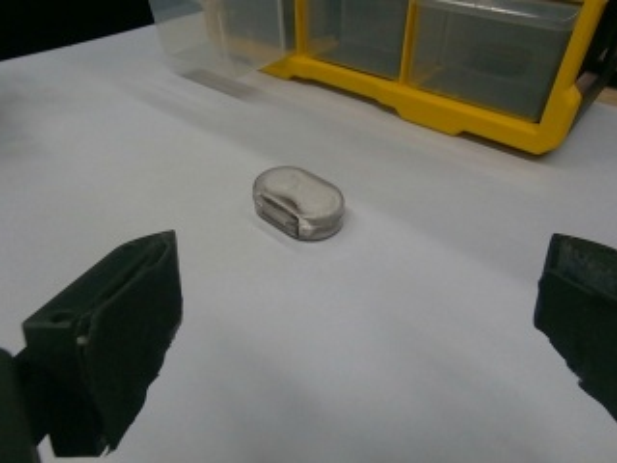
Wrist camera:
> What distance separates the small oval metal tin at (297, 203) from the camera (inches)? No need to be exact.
10 in
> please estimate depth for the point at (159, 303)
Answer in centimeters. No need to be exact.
8 cm
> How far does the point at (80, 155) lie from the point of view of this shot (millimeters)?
337 mm
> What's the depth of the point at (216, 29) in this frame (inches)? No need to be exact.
14 in
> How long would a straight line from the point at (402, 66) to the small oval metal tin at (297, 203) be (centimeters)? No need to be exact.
18 cm
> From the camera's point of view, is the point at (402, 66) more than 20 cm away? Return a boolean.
true
